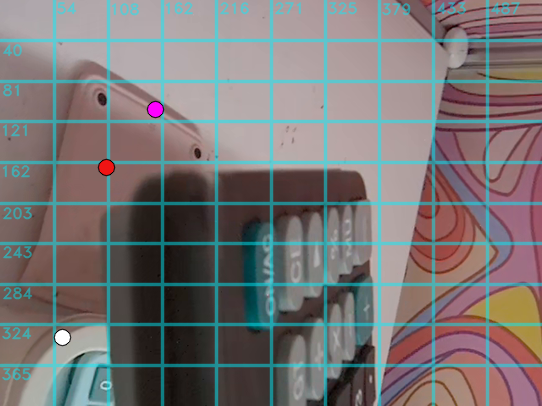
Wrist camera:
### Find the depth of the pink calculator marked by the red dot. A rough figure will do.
About 15 in.

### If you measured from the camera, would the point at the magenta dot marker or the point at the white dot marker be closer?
The point at the white dot marker.

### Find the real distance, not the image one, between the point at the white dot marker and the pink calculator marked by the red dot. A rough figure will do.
About 7 in.

